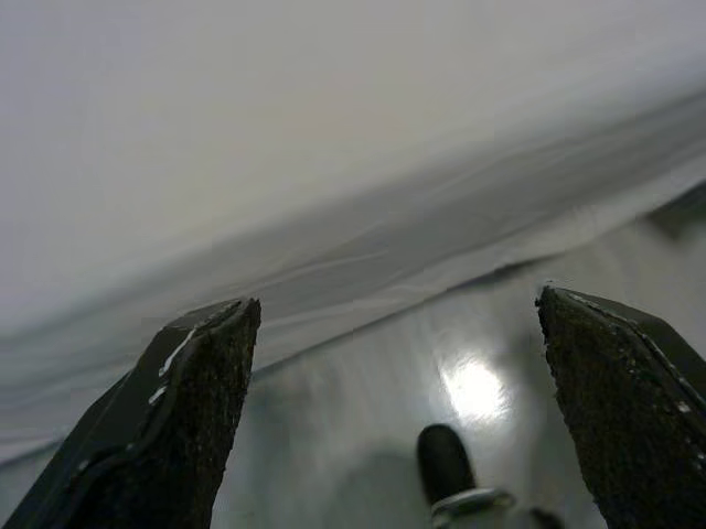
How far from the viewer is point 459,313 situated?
2.319ft

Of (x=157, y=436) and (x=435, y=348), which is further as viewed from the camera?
(x=435, y=348)

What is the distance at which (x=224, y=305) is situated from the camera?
9.7 centimetres

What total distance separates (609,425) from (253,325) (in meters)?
0.077

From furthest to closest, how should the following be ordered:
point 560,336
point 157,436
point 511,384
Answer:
point 511,384 > point 560,336 > point 157,436

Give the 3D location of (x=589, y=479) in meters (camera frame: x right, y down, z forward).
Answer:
(0.043, 0.041, 0.084)

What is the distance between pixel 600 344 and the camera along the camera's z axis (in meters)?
0.079

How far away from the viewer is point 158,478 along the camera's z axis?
0.063 meters

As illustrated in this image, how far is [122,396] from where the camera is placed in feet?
0.212

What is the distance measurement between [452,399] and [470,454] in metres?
0.078

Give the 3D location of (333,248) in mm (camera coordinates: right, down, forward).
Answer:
(-15, -9, 281)

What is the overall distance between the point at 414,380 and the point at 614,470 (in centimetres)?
62.8

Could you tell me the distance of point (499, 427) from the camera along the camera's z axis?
24.89 inches

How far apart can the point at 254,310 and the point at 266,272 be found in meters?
0.170

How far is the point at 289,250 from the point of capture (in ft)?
0.880

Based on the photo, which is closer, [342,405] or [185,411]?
[185,411]

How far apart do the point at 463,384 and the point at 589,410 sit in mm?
621

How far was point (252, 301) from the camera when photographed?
109 millimetres

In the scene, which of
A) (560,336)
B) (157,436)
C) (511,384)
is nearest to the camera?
(157,436)

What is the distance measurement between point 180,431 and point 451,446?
625 mm

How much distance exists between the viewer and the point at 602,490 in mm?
78

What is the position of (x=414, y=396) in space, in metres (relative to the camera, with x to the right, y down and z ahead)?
(0.086, 0.201, 0.676)

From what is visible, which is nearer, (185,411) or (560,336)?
(185,411)
